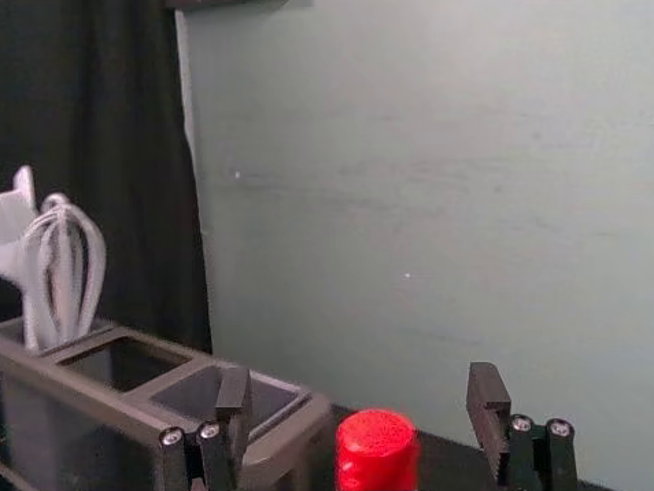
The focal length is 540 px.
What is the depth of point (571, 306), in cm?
68.1
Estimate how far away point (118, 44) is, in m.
0.908
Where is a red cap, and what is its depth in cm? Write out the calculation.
Location: (376, 443)
Edges: (336, 451), (418, 451)
Apparent span = 418 − 336 = 82 px
True span ≈ 3.1 cm
Distance from the camera = focal length × true span ÷ apparent span = 540 × 3.1 ÷ 82 = 20.4 cm
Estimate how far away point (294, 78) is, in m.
0.856
